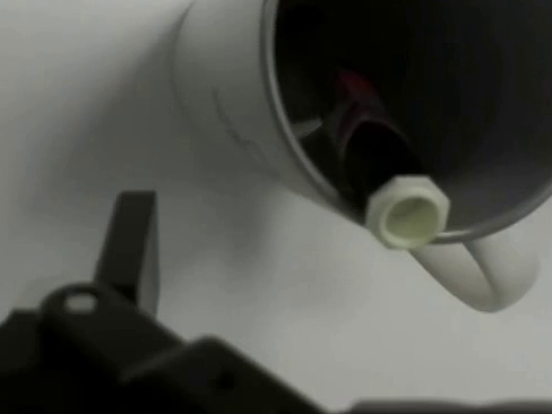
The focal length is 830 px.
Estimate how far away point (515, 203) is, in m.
0.20
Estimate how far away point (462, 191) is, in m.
0.21
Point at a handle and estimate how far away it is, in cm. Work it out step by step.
Pixel: (514, 267)
Edges: (440, 282), (538, 264)
Size in the image = sqrt((538 - 440)^2 + (282 - 264)^2) = 100 px
Actual size: about 2.5 cm
Depth = focal length * actual size / size in the image = 830 * 2.5 / 100 = 20.8 cm
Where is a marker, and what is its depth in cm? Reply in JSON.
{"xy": [378, 157], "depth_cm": 17.6}
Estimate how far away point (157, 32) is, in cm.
29.3
